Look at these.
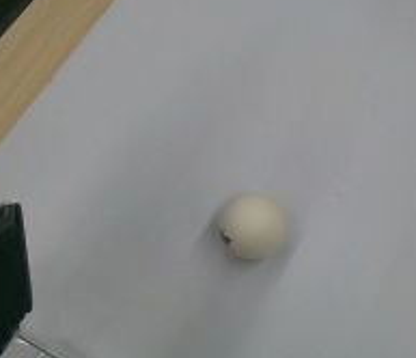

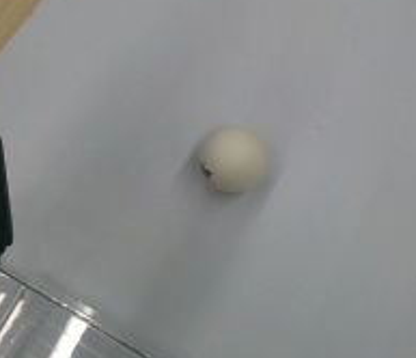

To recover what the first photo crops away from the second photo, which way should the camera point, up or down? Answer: Down
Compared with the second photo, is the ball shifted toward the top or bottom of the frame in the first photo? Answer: Bottom
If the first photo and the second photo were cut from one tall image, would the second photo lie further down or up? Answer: Down
